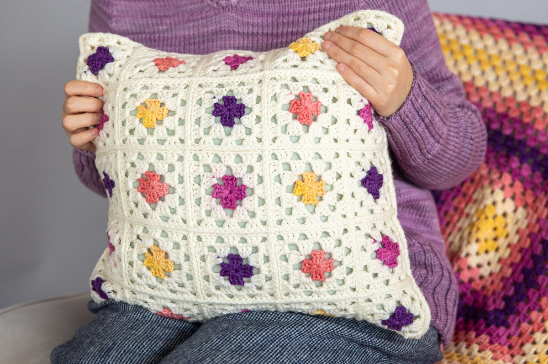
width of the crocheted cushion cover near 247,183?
My estimate is 461 millimeters.
